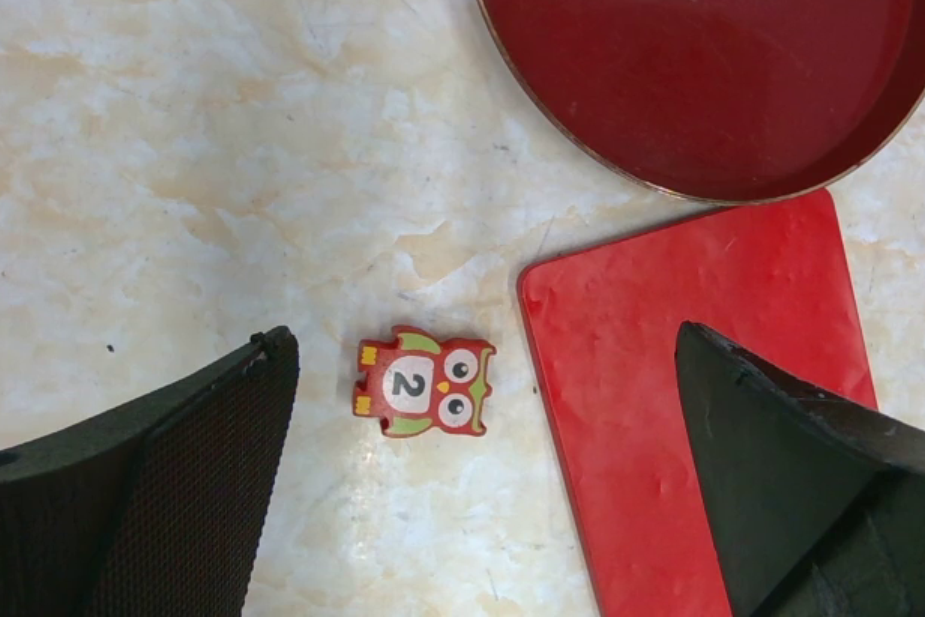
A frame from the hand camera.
Assuming the camera doesn't move, which way should the round red plate near (721, 24) be pushed sideways so it sits in the horizontal centre of the image?
left
Name the horizontal side of the red tray near (739, 270), as seen in the picture, where the gripper is.
left
Down or up: in the picture, where is the round red plate near (721, 24) compared with the red tray near (739, 270)?
up
